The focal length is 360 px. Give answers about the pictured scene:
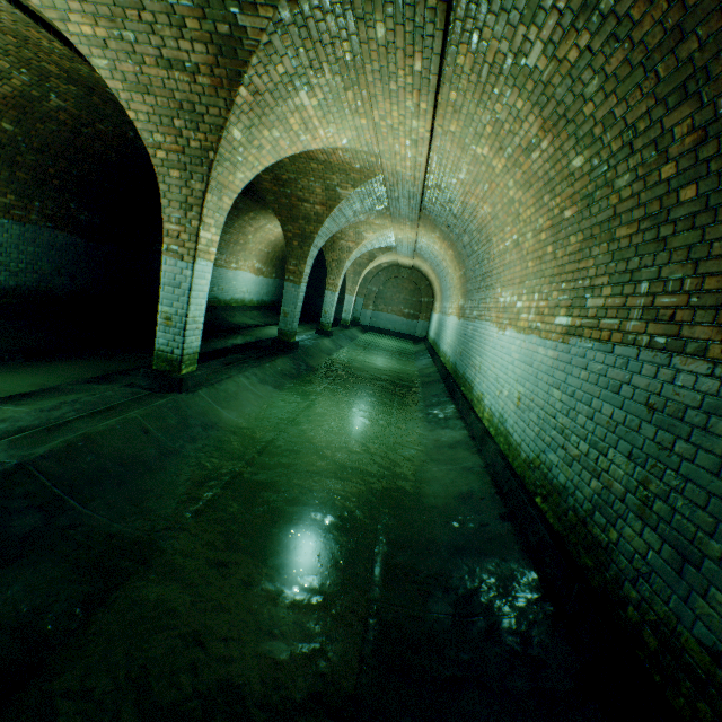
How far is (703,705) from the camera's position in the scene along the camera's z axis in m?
1.60

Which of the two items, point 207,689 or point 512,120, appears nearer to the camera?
point 207,689

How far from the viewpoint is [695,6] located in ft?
6.07

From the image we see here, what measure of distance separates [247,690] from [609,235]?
4164 millimetres

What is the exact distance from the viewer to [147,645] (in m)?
2.19

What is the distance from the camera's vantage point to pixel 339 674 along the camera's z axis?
2.27 metres

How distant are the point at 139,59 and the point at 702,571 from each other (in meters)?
6.20

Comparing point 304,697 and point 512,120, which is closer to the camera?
point 304,697

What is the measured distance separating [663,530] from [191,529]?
347 centimetres

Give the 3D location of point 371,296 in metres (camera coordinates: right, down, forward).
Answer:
(0.72, -4.34, 24.17)

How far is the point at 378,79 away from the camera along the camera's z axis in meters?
4.11

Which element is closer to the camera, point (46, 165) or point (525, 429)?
point (525, 429)

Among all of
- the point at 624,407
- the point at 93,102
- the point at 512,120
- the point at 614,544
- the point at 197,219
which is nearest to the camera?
the point at 614,544

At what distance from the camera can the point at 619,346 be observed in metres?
2.75

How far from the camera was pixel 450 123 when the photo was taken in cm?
484

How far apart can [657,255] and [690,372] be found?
0.91 meters

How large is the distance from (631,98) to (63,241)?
1040 cm

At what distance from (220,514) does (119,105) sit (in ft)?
24.3

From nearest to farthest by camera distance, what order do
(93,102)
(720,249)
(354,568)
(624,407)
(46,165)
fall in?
1. (720,249)
2. (624,407)
3. (354,568)
4. (93,102)
5. (46,165)

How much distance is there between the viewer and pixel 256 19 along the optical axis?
3.31 m

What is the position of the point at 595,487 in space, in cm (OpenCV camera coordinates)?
(175, 95, 270)

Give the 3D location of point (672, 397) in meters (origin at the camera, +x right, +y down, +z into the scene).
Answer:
(1.85, 0.22, 2.14)

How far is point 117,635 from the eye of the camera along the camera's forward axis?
2.21m
